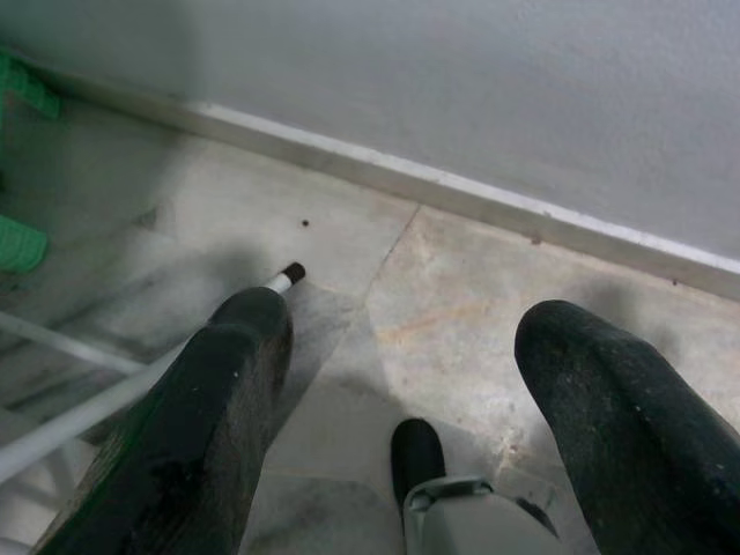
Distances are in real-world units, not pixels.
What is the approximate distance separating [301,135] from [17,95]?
22.65 inches

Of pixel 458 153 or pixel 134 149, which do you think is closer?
pixel 458 153

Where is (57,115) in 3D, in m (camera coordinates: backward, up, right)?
(-0.852, 0.299, -0.579)

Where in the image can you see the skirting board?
[461, 197]

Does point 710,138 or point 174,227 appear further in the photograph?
point 174,227

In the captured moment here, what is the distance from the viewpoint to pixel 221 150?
0.76m

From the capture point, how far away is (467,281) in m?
0.67

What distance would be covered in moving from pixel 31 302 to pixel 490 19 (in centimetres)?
84.0

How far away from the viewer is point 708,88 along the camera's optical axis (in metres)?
0.35

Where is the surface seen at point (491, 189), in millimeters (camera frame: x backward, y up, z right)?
(-608, 116, 152)

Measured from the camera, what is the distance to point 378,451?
24.76 inches

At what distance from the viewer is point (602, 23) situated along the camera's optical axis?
1.088 ft

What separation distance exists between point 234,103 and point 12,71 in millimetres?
469

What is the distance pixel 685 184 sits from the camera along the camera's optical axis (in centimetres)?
46.9

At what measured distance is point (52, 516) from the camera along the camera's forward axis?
2.059 feet

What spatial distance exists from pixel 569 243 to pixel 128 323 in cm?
67.2

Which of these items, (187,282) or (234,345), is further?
(187,282)

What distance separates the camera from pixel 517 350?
0.11 m
